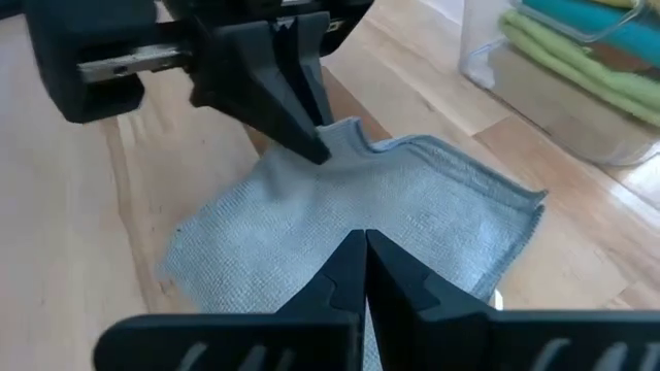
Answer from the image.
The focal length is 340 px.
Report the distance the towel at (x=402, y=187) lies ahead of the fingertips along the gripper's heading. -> 100 millimetres
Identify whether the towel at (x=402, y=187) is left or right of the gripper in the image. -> Right
